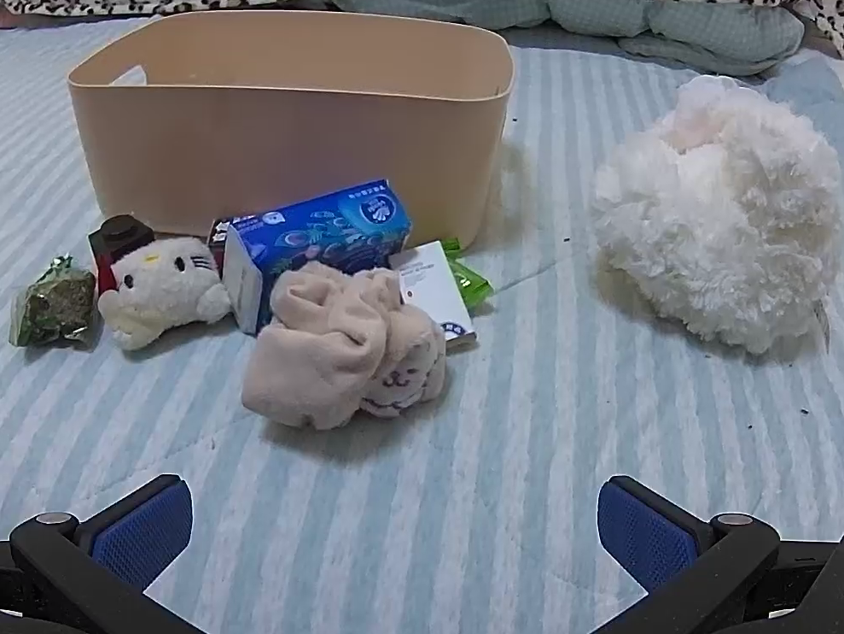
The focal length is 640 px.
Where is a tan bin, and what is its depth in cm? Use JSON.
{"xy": [288, 137], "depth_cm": 34.8}
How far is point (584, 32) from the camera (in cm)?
82.8
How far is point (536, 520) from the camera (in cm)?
27.3
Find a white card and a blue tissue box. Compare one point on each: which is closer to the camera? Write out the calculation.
White card: pixel (438, 290), depth ~ 34.4 cm
Blue tissue box: pixel (314, 243), depth ~ 30.9 cm
Comparison: 30.9 < 34.4
Closer: blue tissue box
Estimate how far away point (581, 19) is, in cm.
79.2
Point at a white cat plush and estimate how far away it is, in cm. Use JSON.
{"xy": [169, 286], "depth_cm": 32.1}
